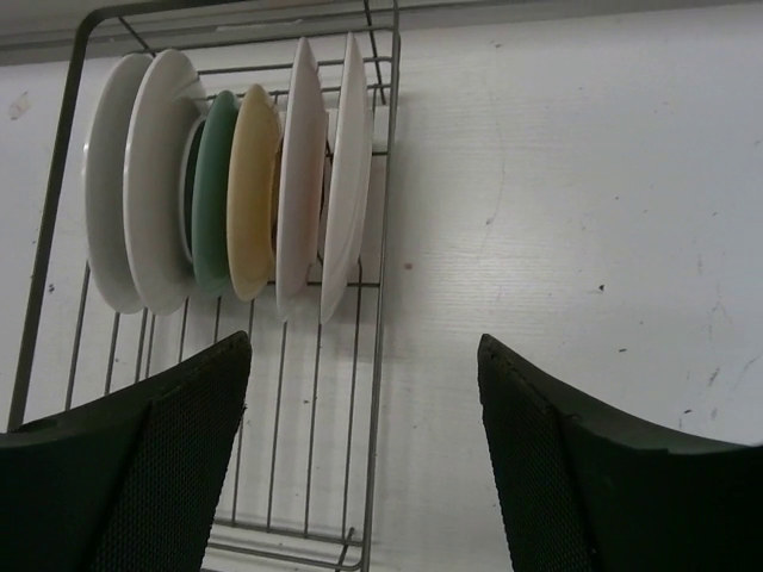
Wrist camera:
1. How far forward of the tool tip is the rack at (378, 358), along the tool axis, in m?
0.113 m.
